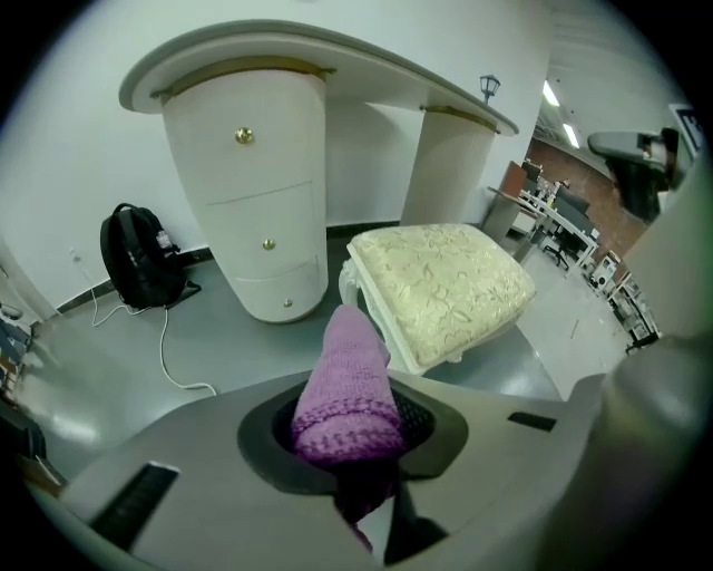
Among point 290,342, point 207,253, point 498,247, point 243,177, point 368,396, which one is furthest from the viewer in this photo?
point 207,253

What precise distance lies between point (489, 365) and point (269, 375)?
0.853m

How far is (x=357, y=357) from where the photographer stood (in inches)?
3.52

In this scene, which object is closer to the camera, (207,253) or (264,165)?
(264,165)

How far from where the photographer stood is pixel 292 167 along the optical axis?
283mm

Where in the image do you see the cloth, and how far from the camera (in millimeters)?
[345,390], 67 millimeters

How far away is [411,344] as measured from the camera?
18.8 centimetres

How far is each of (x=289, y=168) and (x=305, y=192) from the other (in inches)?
2.77

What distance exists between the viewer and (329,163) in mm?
699

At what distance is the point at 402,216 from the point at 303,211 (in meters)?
0.547

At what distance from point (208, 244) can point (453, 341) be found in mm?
545

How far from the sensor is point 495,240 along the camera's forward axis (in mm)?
1160

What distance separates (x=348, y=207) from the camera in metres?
0.911

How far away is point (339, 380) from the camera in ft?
0.241

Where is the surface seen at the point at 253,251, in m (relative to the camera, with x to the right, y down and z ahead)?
(-0.233, -0.081, 0.356)

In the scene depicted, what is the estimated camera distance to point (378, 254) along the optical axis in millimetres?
258

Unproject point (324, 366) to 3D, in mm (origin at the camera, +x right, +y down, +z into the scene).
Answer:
(-16, 44, 86)

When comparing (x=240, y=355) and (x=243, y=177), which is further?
(x=240, y=355)
